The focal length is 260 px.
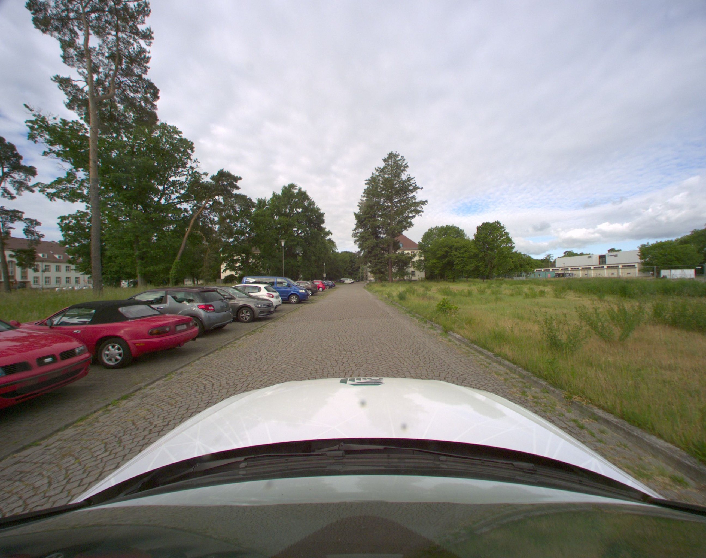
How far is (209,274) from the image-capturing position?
41253 mm

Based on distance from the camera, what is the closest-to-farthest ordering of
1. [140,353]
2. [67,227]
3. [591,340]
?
[140,353], [591,340], [67,227]

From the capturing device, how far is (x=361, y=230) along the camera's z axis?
6388 cm

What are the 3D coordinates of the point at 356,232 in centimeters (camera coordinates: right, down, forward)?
(-42, -1074, 6440)

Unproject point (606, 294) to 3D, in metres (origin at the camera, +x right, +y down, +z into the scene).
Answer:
(12.77, 0.85, 13.60)

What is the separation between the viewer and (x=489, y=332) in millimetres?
6303

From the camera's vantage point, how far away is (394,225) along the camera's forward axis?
55.2 m

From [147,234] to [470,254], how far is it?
54.8m

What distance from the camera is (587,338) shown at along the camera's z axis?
5.86 meters

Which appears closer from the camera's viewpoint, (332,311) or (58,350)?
(58,350)

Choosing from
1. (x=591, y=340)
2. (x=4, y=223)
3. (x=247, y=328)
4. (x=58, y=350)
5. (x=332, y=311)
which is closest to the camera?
(x=58, y=350)

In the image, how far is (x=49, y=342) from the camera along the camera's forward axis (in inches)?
145

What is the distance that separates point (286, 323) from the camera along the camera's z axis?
1006 centimetres

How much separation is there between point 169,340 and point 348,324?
503 centimetres

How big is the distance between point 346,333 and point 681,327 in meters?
8.29

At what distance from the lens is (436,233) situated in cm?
7827

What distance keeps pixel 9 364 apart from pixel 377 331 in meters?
6.61

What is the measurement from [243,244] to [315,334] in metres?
54.5

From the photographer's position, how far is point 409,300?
15.5m

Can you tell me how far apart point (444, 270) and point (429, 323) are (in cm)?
5923

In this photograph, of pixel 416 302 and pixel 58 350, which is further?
pixel 416 302

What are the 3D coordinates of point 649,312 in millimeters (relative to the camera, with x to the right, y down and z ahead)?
(8003, 947, 7255)

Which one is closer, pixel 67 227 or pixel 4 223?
pixel 4 223
